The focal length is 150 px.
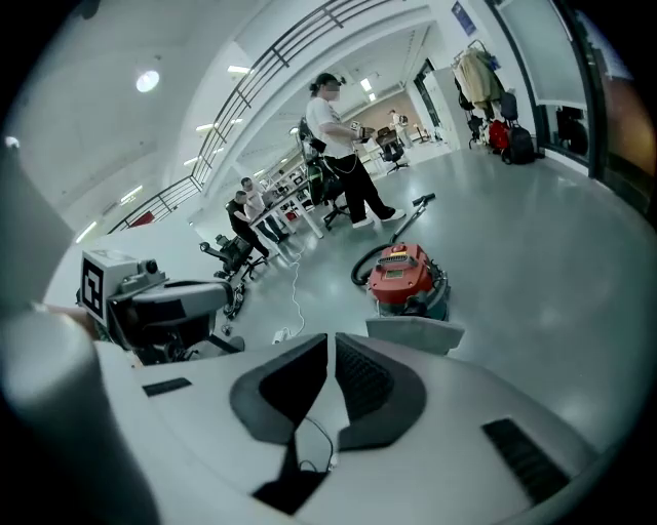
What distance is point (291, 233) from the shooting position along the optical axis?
139.86 inches

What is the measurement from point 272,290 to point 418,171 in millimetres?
2984

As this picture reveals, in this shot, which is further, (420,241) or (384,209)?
(384,209)

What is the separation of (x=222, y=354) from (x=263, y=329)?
0.72 metres

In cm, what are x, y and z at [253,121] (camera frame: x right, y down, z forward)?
(-178.1, -318.5, 268.9)

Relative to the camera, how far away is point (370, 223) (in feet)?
6.05

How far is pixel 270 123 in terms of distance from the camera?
9.754 feet

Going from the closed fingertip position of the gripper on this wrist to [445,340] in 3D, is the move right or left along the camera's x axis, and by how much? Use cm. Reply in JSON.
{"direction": "right", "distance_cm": 33.6}

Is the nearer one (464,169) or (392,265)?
(392,265)

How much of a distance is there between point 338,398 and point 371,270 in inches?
31.70

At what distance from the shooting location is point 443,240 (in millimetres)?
1005

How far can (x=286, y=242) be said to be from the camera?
3.20 meters

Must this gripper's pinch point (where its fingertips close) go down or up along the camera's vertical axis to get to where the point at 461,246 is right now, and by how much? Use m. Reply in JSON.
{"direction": "up", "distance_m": 0.133}

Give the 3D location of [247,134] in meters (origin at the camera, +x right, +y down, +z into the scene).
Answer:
(-2.020, -3.055, 2.971)

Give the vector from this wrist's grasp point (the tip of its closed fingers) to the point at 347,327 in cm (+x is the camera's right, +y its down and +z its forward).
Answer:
(12.4, 40.3, 85.5)

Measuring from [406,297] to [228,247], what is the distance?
316.2 centimetres

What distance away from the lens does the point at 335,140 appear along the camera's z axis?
3.785ft

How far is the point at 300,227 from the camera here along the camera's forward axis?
3548 millimetres

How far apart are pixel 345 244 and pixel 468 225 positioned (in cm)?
121.7

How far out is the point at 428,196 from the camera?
1.47 m

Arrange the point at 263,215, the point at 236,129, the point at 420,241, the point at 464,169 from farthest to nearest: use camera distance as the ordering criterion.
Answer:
the point at 236,129
the point at 263,215
the point at 464,169
the point at 420,241

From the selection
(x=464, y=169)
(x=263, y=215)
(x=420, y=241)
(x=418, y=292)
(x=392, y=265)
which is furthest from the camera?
(x=263, y=215)

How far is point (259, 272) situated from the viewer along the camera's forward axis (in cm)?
277.7

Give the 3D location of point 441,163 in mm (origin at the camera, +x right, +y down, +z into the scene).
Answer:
(1861, -1572, 2005)

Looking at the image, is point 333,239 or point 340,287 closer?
point 340,287

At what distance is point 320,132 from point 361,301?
1418 millimetres

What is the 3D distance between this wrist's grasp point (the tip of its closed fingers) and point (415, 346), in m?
0.47
